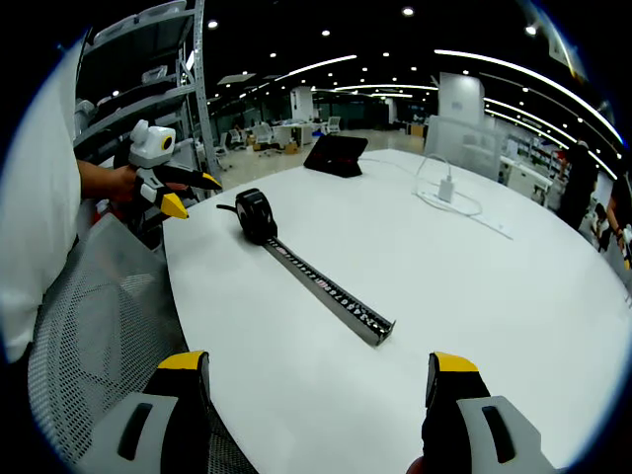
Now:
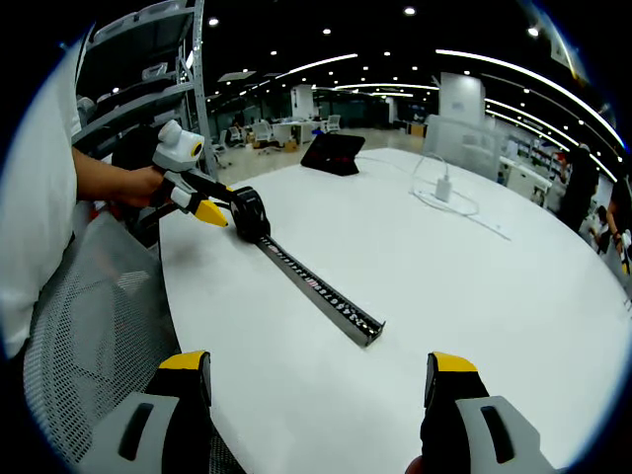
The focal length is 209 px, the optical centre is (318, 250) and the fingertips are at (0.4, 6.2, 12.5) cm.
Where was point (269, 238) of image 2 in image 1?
[276, 240]
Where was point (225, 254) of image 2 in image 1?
[232, 255]
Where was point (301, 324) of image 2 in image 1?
[308, 324]
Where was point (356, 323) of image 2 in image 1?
[367, 323]
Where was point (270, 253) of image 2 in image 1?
[277, 254]
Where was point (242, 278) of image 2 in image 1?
[248, 280]
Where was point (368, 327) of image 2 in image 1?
[379, 327]
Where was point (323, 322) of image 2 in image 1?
[332, 322]
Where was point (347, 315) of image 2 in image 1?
[357, 315]
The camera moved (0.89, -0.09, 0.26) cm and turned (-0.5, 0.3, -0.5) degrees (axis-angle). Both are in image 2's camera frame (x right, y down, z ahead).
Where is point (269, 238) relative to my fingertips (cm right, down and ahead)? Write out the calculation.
In image 1: (276, 240)
Lens distortion: small
Corrected for the turn = (276, 240) rotated by (0.5, -0.3, 0.5) degrees = (275, 238)
Parallax in x = 275 - 269 = 6 px, too small to triangulate
Depth by eye ≈ 33.7 cm
Right of the camera ≈ -8.1 cm
Down from the camera ≈ -2.0 cm
From the fingertips = (right, down, depth) - fingertips = (-8.1, -2.0, 33.7) - (0.4, 6.2, 12.5) = (-8.5, -8.2, 21.2) cm
Between the fingers? no
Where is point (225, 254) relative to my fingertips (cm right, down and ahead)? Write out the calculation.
In image 1: (232, 255)
Lens distortion: small
Corrected for the turn = (232, 255) rotated by (0.5, -0.3, 0.5) degrees = (231, 252)
Parallax in x = 231 - 225 = 6 px, too small to triangulate
Depth by eye ≈ 32.3 cm
Right of the camera ≈ -15.4 cm
Down from the camera ≈ 0.6 cm
From the fingertips = (right, down, depth) - fingertips = (-15.4, 0.6, 32.3) - (0.4, 6.2, 12.5) = (-15.8, -5.6, 19.8) cm
Between the fingers? no
